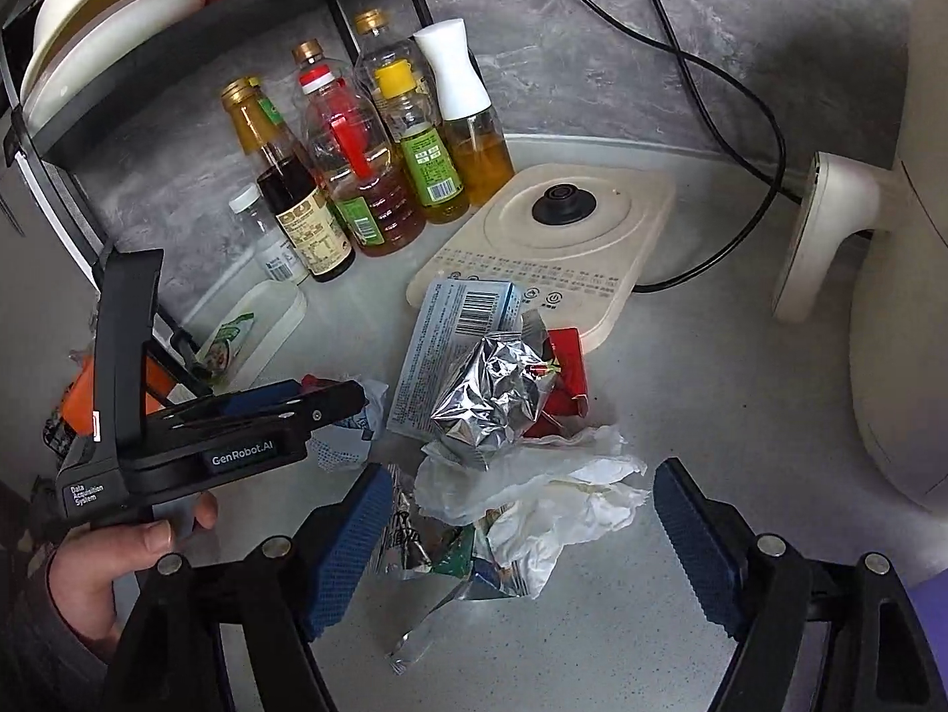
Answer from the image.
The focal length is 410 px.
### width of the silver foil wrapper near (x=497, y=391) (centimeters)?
4.5 cm

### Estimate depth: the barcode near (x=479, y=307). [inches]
9.9 in

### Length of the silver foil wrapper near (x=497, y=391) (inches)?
2.7 in

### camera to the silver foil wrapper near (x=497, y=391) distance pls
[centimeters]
19.2 cm

